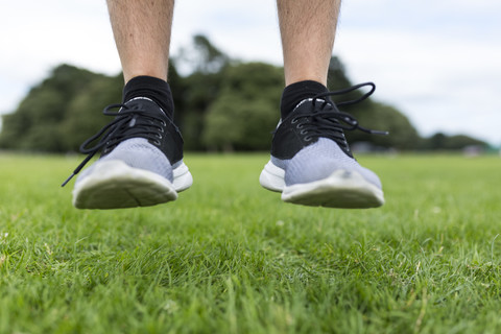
Tell me: the black ankle sock at (150,92) or point (339,188), which is nearer the camera? Going with point (339,188).
Which is closer: point (146,92), the white rubber sole at (325,189)? Should be the white rubber sole at (325,189).
Give an estimate of the distance between the black shoelace at (122,132) and the black ankle sock at (150,92). A rough figure will do. About 0.07 m, straight-line.
Measure the running shoe at (320,157) to the white rubber sole at (325,189), straight line. A rough figure will do. My estimate is 0.05 m.
Estimate depth: the black shoelace at (122,132). A rough figure will do. Somewhere near 0.57 m.
